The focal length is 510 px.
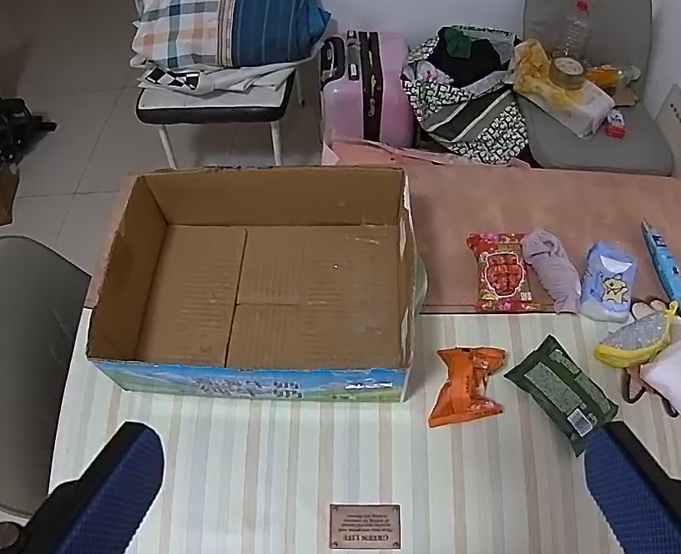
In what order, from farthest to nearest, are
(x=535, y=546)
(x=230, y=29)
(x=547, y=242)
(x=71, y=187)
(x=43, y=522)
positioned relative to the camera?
(x=71, y=187), (x=230, y=29), (x=547, y=242), (x=535, y=546), (x=43, y=522)

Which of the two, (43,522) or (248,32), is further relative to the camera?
(248,32)

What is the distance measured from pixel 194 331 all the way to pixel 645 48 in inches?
48.69

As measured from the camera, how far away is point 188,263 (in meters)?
0.682

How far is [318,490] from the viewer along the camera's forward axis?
549mm

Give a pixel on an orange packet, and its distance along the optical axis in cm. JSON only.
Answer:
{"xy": [465, 383], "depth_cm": 59.5}

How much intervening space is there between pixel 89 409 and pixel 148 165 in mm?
1277

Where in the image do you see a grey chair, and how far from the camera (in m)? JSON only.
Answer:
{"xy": [2, 367], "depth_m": 0.541}

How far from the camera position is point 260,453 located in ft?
1.876

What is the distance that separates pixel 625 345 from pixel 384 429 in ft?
1.071

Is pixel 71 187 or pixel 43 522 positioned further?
pixel 71 187

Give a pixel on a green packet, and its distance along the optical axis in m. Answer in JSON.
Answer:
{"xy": [565, 392], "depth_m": 0.577}

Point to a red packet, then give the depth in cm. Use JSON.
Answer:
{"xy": [500, 271], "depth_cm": 67.1}

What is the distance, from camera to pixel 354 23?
1.232 metres

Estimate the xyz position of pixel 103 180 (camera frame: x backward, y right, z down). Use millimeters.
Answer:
(-1663, -847, -337)

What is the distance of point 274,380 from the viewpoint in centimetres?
52.5

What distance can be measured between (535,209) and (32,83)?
2288 mm

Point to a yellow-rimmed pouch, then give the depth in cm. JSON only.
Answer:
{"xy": [636, 342], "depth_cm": 58.0}

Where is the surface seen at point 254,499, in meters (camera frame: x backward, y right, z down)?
(-0.546, -0.101, 0.255)

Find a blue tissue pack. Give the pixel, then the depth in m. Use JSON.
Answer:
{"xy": [611, 283], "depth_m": 0.613}

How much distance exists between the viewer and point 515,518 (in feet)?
1.715

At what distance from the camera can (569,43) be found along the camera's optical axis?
1.110 m

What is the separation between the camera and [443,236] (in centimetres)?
70.6
